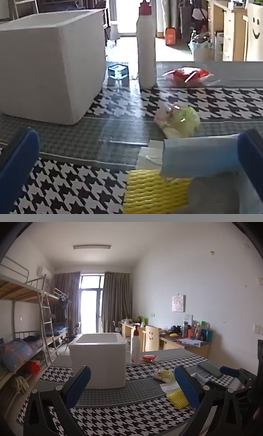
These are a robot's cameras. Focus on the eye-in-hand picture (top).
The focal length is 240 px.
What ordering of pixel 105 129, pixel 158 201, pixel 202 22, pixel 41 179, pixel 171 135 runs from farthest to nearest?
1. pixel 202 22
2. pixel 105 129
3. pixel 171 135
4. pixel 41 179
5. pixel 158 201

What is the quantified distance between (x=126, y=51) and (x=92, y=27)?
9.443 ft

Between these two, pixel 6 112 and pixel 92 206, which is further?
pixel 6 112

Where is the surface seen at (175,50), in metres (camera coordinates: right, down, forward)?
(0.592, -0.749, 3.117)

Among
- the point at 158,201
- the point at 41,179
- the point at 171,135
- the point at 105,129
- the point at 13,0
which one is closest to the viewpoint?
the point at 158,201

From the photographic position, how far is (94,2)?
357.2 cm

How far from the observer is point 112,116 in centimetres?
40.3

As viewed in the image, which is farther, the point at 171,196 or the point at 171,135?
the point at 171,135

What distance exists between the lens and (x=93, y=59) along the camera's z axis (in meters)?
0.423

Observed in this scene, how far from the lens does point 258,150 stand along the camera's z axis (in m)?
0.088

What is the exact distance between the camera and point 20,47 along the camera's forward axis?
32.8 centimetres

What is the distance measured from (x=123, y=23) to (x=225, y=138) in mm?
3970

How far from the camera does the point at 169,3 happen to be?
3.464 m

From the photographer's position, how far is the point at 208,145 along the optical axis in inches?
8.58

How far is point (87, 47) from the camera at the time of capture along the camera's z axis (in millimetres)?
391

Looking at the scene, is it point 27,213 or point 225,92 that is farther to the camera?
point 225,92

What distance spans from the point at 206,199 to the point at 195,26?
3235 millimetres

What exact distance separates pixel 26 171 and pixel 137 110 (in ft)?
1.082

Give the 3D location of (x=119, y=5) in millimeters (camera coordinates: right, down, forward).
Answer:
(-208, -1697, 3763)

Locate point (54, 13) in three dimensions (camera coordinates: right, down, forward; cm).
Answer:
(-16.4, -19.0, 45.4)

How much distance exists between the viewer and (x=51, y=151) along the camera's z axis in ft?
1.068

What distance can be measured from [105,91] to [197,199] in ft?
1.072

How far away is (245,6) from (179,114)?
1.763 metres
